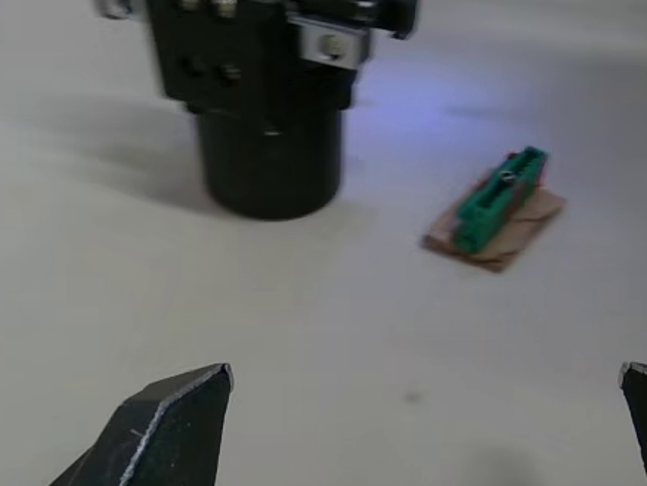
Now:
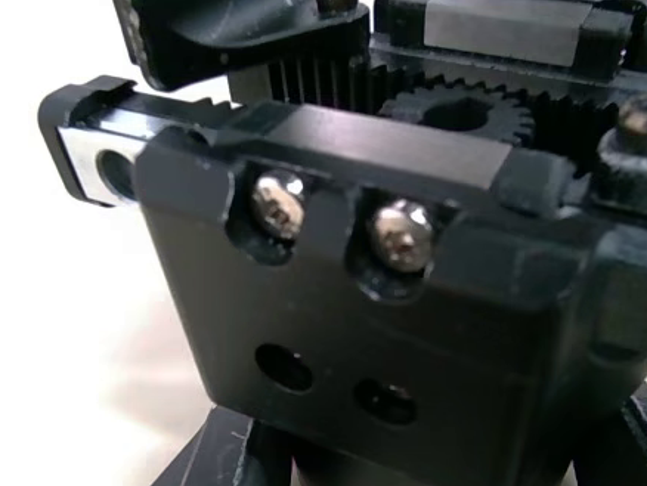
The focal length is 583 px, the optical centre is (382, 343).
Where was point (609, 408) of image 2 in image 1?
[299, 124]
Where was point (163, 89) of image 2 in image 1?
out of view
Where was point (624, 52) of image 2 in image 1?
out of view
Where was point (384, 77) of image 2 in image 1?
out of view
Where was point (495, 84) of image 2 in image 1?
out of view
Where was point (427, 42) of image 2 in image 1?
out of view
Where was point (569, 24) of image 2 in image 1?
out of view
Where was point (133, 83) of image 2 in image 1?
out of view
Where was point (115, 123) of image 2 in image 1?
out of view
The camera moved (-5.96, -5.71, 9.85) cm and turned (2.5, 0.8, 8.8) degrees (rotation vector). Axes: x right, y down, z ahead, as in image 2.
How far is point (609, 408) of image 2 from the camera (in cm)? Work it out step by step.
In image 1: (299, 124)
Lens distortion: small
With the camera's turn undone = (299, 124) rotated by (-2.5, -0.8, -8.8) degrees = (262, 168)
Disparity in x = 262 - 609 = -347 px
Pixels from centre = 262 - 382 = -120 px
Depth = (focal length * move right - pixels from centre * move ahead) / disparity = (583 * (-5.96) - (-120) * 9.85) / (-347) = (-3474.68 - (-1182)) / (-347) = -2292.68 / (-347) = 6.6 cm
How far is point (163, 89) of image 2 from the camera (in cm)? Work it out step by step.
In image 1: out of view, so can't triangulate
Depth ≈ 6.5 cm
